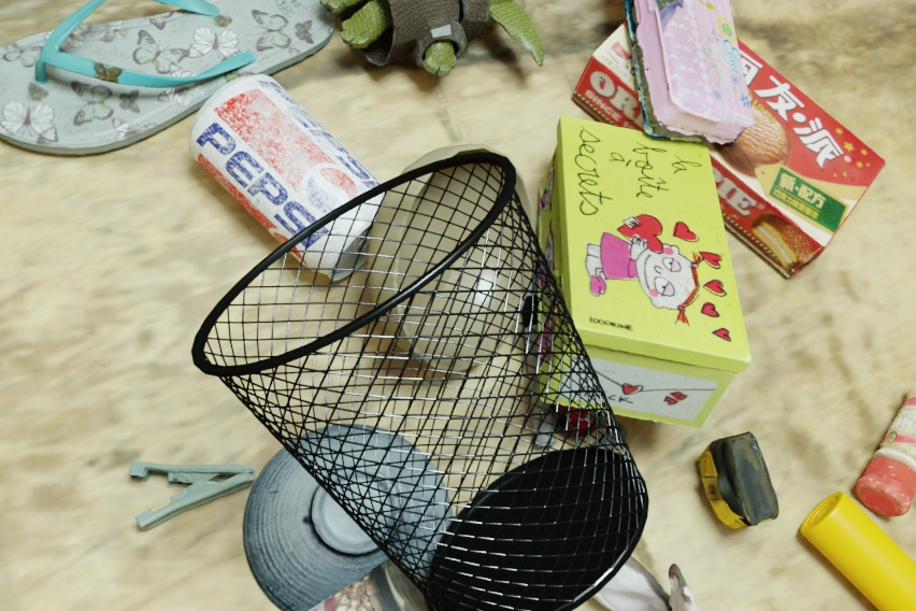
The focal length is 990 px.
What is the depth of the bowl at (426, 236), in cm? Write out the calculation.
Edges: (458, 165), (458, 372)
True span ≈ 14.0 cm
Span in the image = 372 − 165 = 207 px
Depth = focal length × true span / span in the image = 990 × 14.0 / 207 = 67.0 cm
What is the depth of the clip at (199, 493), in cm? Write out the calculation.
Edges: (129, 474), (255, 478)
True span ≈ 8.0 cm
Span in the image = √((255 − 129)² + (478 − 474)²) = 126 px
Depth = focal length × true span / span in the image = 990 × 8.0 / 126 = 62.9 cm
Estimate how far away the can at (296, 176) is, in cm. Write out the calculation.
Edges: (204, 103), (360, 254)
True span ≈ 14.9 cm
Span in the image = √((360 − 204)² + (254 − 103)²) = 217 px
Depth = focal length × true span / span in the image = 990 × 14.9 / 217 = 68.0 cm
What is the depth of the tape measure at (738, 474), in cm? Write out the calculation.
Edges: (721, 438), (751, 525)
True span ≈ 6.5 cm
Span in the image = √((751 − 721)² + (525 − 438)²) = 92 px
Depth = focal length × true span / span in the image = 990 × 6.5 / 92 = 69.9 cm
